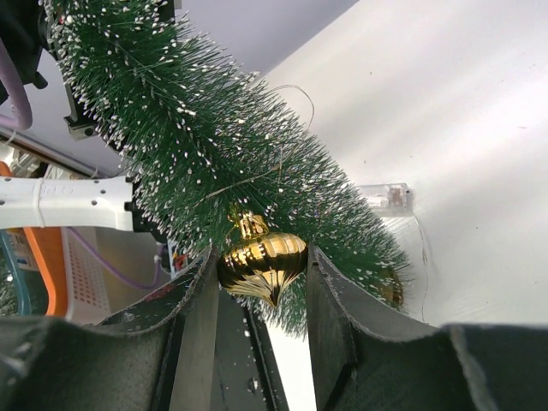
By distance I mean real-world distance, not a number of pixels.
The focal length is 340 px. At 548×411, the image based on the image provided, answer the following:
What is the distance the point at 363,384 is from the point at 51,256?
629 millimetres

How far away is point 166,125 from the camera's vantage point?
0.15 metres

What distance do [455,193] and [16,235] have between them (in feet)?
2.21

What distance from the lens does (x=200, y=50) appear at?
0.15 metres

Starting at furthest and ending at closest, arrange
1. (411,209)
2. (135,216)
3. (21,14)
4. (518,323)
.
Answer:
1. (135,216)
2. (411,209)
3. (518,323)
4. (21,14)

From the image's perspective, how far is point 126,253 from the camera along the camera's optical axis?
0.68m

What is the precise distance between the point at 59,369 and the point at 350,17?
2.158 ft

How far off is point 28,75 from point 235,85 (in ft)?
0.68

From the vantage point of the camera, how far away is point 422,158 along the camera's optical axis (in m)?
0.42

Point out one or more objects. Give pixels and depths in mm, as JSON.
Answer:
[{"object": "gold ribbed ornament", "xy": [265, 270], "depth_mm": 129}]

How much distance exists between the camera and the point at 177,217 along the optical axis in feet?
0.58

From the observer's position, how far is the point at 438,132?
416 millimetres

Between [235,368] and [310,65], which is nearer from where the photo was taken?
[235,368]

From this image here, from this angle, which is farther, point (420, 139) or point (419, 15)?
point (419, 15)

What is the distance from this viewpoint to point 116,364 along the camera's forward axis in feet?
0.15

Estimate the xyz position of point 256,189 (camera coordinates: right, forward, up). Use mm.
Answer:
(-9, 172, 10)

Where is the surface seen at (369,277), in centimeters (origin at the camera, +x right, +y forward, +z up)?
(6.6, 23.1, -4.8)

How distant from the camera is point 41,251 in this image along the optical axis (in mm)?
542
